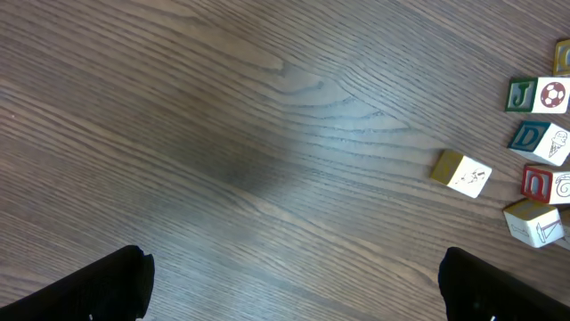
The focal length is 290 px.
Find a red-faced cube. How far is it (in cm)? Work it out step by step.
Position in the image: (545, 178)
Edge pixels: (545, 166), (545, 202)
Size in pixels = 202 - 166 = 36 px
Real size ~ 3.4 cm
Depth = focal length * real size / size in pixels = 290 * 3.4 / 36 = 27.4 cm
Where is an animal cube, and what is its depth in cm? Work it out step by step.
Position in the image: (460, 172)
Edge pixels: (454, 188), (468, 158)
Size in pixels = sqrt((468 - 454)**2 + (188 - 158)**2) = 33 px
Real size ~ 2.8 cm
Depth = focal length * real size / size in pixels = 290 * 2.8 / 33 = 24.6 cm
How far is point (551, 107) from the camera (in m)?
0.244
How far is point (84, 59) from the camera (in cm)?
24.4
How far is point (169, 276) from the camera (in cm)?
28.6
